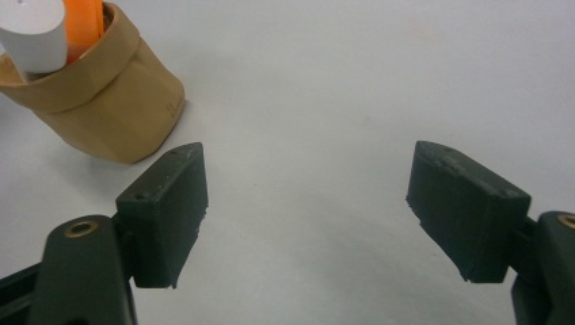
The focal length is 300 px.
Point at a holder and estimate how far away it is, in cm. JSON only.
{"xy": [109, 102], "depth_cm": 16.5}
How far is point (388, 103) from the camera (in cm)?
19.4
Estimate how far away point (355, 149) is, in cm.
17.9
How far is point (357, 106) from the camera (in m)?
0.198
